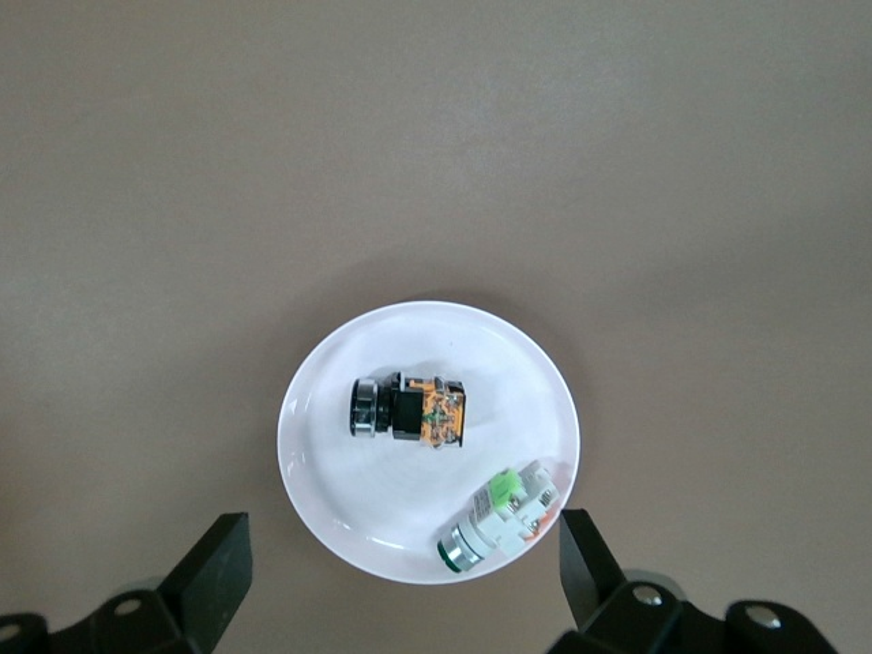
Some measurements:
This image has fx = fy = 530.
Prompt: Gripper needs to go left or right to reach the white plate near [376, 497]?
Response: left

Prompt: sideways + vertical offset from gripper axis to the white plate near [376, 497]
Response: left by 28 mm and down by 70 mm

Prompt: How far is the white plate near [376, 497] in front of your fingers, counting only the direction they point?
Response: about 171 mm

